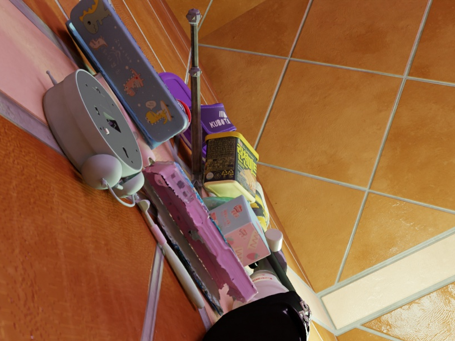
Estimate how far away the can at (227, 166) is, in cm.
99.5
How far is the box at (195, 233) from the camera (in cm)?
71.5
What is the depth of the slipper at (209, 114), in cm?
109.9
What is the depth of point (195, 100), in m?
0.915
